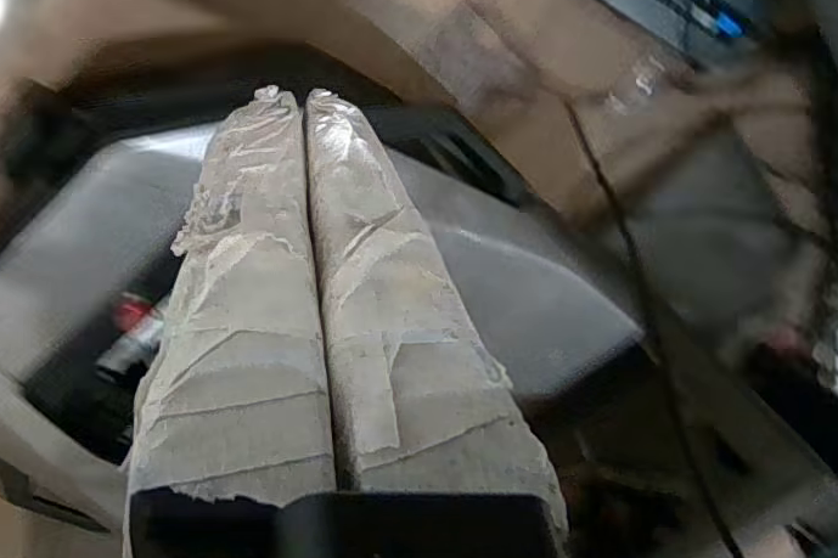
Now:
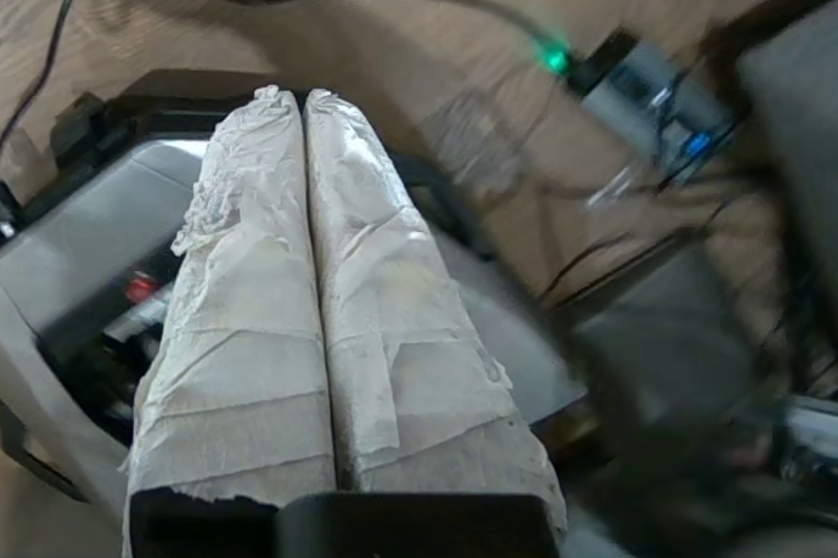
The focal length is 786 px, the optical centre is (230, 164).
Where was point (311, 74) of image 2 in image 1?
[286, 16]
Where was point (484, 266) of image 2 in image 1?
[519, 209]
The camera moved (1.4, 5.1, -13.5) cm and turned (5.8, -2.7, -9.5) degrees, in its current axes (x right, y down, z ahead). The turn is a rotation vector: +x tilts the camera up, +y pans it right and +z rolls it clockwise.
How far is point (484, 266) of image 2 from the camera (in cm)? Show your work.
Match in image 1: (519, 209)
Lens distortion: small
Without the rotation = (519, 209) rotated by (-5.8, 2.7, 9.5) degrees = (548, 343)
Parallax in y = 343 − 266 = 77 px
Pixels from centre = 343 − 164 = 179 px
Depth = (focal length × move down − pixels from centre × move ahead) / parallax = (786 × 5.1 − 179 × (-13.5)) / 77 = (4008.6 − (-2416.5)) / 77 = 6425.1 / 77 = 83.4 cm
